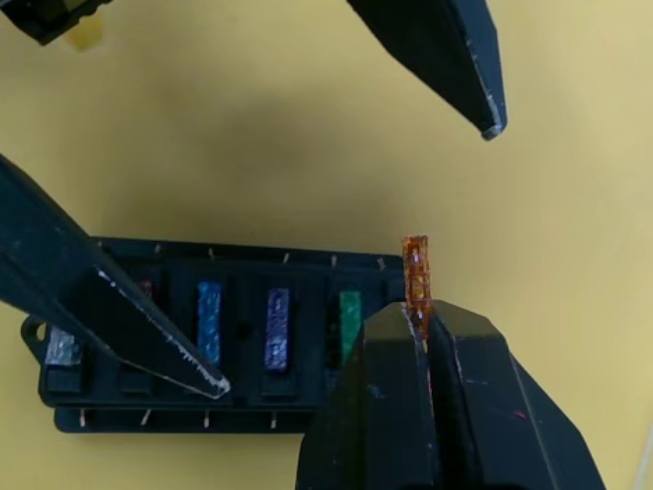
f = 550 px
Which is closer: point (x=643, y=460), the brown fuse at (x=417, y=267)? Return JSON.
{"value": "brown fuse at (x=417, y=267)"}

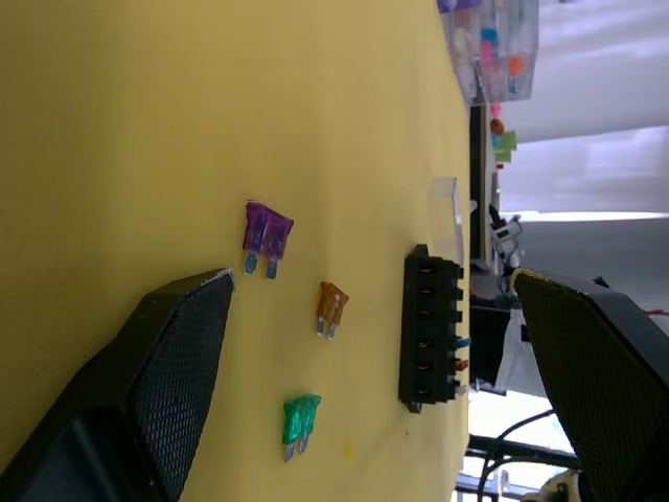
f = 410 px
Which is closer: point (x=187, y=260), point (x=394, y=360)? Return JSON.
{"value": "point (x=187, y=260)"}

